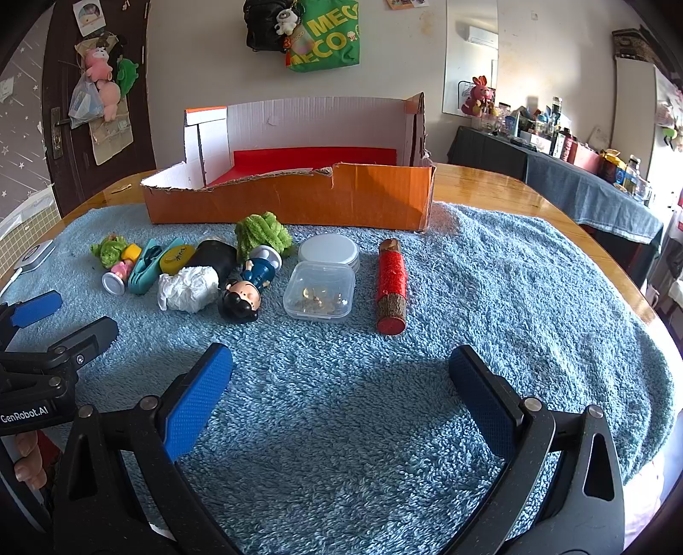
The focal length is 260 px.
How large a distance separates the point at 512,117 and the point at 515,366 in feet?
4.281

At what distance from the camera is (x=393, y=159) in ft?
1.145

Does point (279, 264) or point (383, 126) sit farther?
point (383, 126)

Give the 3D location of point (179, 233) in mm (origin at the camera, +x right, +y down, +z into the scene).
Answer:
(-144, -36, 205)

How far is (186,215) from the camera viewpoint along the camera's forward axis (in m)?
0.214

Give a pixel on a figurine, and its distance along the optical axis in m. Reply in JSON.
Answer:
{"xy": [245, 290], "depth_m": 0.123}

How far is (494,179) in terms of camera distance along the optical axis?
40.4 cm

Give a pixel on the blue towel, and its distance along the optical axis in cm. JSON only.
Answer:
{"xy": [512, 299], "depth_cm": 13.9}

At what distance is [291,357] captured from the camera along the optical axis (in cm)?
11.2

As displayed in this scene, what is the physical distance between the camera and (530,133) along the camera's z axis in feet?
2.721

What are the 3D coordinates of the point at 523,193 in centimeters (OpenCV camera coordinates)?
(31.3, -13.5, 35.5)

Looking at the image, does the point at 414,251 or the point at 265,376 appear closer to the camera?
the point at 265,376

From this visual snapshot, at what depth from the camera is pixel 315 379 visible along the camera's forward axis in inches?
4.06

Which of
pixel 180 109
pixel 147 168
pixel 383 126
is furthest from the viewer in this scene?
pixel 147 168

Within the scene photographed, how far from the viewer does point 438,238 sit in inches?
7.67

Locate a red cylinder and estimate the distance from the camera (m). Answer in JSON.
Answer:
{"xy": [390, 286], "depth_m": 0.131}

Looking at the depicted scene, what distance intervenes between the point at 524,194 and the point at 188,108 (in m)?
1.640

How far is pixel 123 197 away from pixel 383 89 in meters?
1.190

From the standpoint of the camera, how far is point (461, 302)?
140 mm

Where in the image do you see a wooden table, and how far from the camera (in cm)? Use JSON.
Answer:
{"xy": [490, 184], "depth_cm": 37.0}

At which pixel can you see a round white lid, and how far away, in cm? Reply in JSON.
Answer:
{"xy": [328, 253], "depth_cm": 16.0}

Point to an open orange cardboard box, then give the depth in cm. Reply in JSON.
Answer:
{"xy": [290, 204], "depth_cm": 19.4}

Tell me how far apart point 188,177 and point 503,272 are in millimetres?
350
